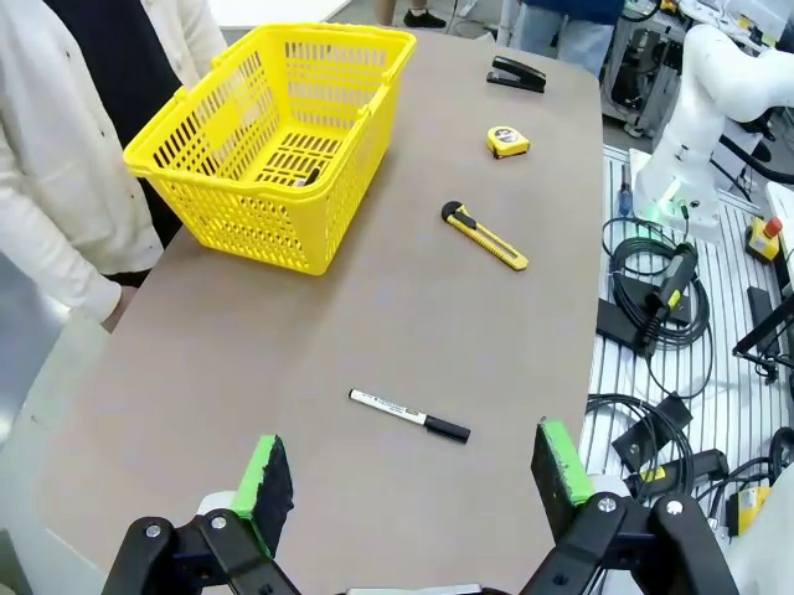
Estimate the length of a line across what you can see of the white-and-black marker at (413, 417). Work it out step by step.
True size ≈ 13.6 cm
Endpoints: (348, 394), (468, 437)
Size in pixels = sqrt((468 - 348)^2 + (437 - 394)^2) = 127 px
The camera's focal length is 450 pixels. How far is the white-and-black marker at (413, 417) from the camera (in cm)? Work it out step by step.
Distance from the camera = focal length * true size / size in pixels = 450 * 13.6 / 127 = 48.2 cm
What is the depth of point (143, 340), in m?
0.51
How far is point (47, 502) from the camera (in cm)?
39.4
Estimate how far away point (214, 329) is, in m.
0.52
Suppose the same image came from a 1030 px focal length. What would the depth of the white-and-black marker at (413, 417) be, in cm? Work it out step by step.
Distance from the camera = focal length * true size / size in pixels = 1030 * 13.6 / 127 = 110.3 cm
